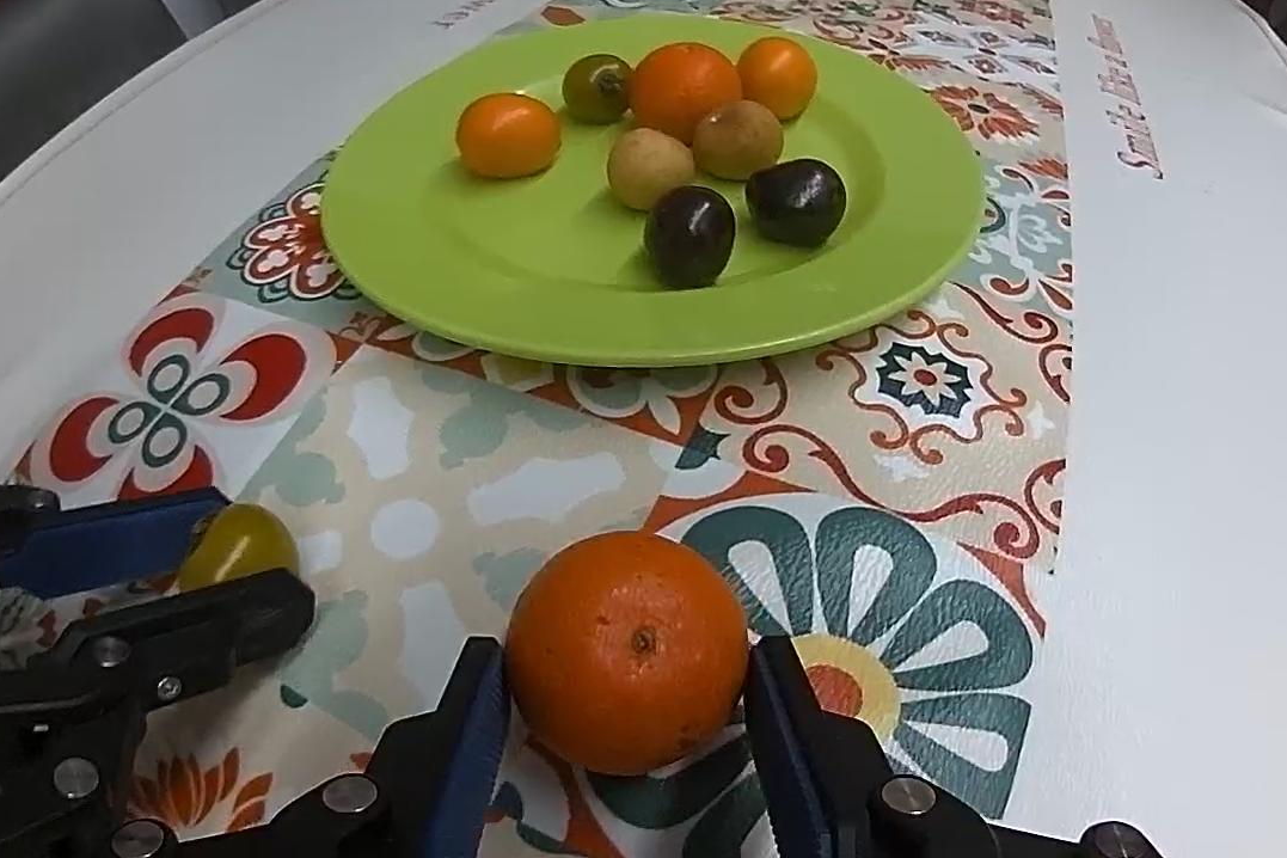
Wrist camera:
[INFO] the orange @ x=626, y=645 width across: 3.9 centimetres
[INFO] nearer item, the orange @ x=626, y=645 vs the green plate @ x=527, y=268: The orange
[INFO] direct distance the green plate @ x=527, y=268–the orange @ x=626, y=645: 12.8 centimetres
[INFO] the tan round fruit @ x=647, y=165 camera distance: 20.2 centimetres
